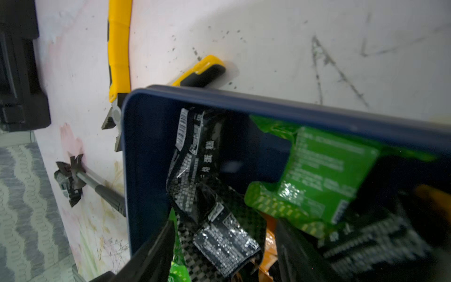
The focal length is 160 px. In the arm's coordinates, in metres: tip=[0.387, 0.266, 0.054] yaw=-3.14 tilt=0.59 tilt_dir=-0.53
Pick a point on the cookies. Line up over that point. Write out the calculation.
Cookies: pixel (324, 170)
Spot straight below the gripper: (223, 228)
Error right in the image ≈ 0.048 m
Error up in the image ≈ 0.040 m
Image right, in the arm's axes = (cos(yaw), sin(yaw)) = (cos(-3.14), sin(-3.14)) = (-1.000, -0.002)
Image up, in the arm's axes = (-sin(yaw), cos(yaw)) = (0.002, -1.000)
Move = error right * image right + error up * image up = 0.048 * (-1.000, -0.002) + 0.040 * (0.002, -1.000) = (-0.048, -0.040) m
Target = tip + move = (0.387, 0.266) + (-0.048, -0.040) = (0.339, 0.226) m
Distance to move = sqrt((-0.048)^2 + (-0.040)^2) = 0.062 m
Lined up already (within 0.02 m)? 0.062 >= 0.02, so no
